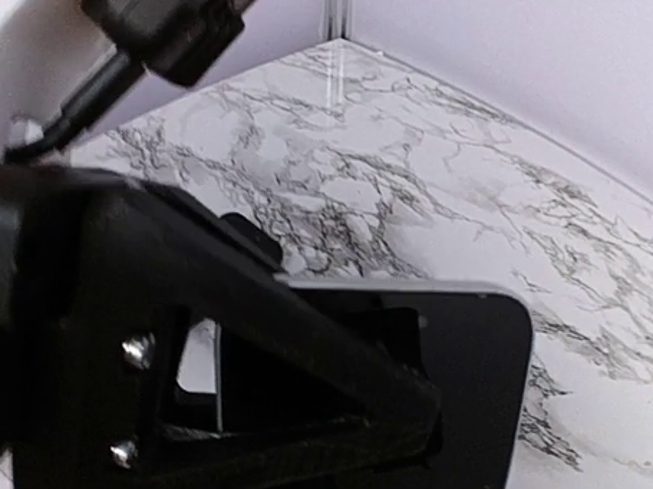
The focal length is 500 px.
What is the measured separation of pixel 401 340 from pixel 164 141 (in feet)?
1.468

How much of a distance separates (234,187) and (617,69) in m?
0.420

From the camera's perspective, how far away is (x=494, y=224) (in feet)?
1.377

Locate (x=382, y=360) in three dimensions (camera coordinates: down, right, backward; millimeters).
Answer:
(23, 11, -95)

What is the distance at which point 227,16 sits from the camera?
10.0cm

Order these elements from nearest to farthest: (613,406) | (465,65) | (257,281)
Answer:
(257,281), (613,406), (465,65)

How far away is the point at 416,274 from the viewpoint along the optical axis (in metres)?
0.376

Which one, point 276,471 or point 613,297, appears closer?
point 276,471

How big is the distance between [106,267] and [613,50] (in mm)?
547

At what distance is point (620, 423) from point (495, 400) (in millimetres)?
244

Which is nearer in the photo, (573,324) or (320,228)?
(573,324)

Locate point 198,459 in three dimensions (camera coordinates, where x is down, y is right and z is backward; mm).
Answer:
(41, -25, -88)

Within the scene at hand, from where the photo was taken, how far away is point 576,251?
0.400 meters

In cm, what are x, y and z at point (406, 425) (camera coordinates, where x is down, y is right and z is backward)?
(3.8, 1.7, -9.8)

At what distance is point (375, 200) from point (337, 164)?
6.0 cm

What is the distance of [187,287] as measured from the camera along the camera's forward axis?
3.08 inches

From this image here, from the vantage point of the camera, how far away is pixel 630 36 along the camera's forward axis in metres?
0.420

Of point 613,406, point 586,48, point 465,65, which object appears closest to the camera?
point 613,406

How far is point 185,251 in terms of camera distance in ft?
0.254

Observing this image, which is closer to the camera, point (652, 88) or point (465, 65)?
point (652, 88)

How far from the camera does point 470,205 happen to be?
0.434 meters

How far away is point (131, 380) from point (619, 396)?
340mm

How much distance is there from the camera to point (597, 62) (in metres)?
0.464
